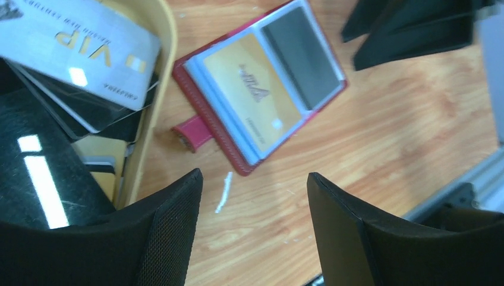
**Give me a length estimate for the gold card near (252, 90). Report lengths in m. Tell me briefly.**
Around 0.085 meters long.

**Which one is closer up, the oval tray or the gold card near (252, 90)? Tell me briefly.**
The nearer one is the oval tray.

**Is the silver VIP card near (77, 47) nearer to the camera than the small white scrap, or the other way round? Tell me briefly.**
The silver VIP card.

